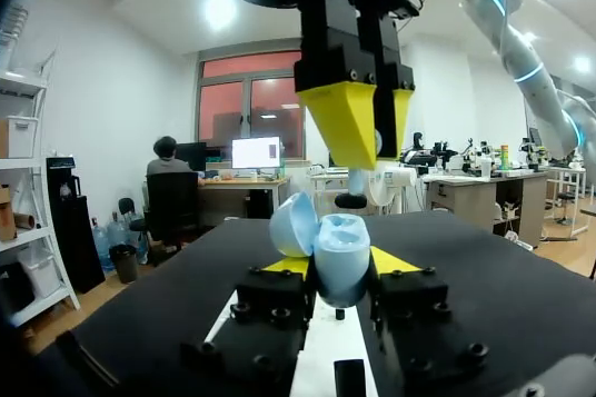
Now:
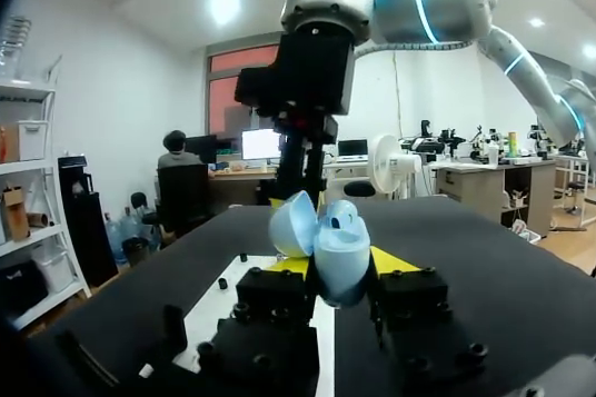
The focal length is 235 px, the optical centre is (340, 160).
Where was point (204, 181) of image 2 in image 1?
[193, 190]
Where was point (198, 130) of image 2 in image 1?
[188, 137]
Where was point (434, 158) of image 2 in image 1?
[426, 171]
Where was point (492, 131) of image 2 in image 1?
[483, 144]
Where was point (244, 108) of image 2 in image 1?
[234, 116]
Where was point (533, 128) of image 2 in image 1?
[524, 141]
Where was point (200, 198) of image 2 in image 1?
[191, 207]
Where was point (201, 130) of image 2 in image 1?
[191, 137]
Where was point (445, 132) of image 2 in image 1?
[437, 145]
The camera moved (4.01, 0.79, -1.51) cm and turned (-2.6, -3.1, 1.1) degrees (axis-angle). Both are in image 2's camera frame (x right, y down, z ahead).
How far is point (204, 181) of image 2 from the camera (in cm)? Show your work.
Same point in image 1: (193, 190)
Lens distortion: too large to triangulate
Depth by eye ≈ 157.2 cm
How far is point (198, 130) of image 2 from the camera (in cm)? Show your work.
Same point in image 1: (188, 137)
Lens distortion: too large to triangulate
Depth by eye ≈ 291.2 cm
